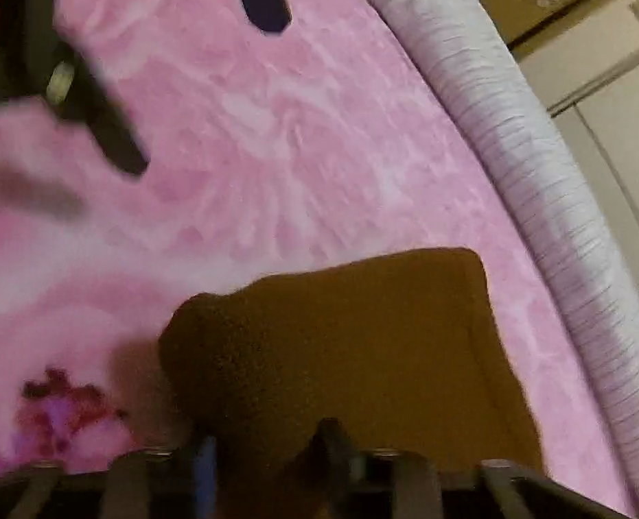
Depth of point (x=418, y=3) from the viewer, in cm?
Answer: ~80.9 cm
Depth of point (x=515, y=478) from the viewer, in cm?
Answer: ~8.1 cm
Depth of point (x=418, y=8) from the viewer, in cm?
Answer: ~80.8 cm
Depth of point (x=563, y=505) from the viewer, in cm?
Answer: ~7.3 cm
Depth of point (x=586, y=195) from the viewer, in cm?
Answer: ~79.4 cm
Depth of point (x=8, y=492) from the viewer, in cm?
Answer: ~7.1 cm
